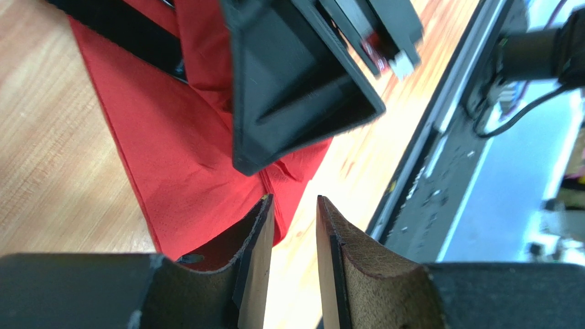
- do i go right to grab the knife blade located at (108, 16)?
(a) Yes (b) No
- b
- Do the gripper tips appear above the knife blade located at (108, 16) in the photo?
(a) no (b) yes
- a
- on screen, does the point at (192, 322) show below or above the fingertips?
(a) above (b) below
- b
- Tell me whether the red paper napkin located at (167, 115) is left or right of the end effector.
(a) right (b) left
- b
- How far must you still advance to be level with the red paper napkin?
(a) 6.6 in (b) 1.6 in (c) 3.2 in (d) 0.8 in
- b
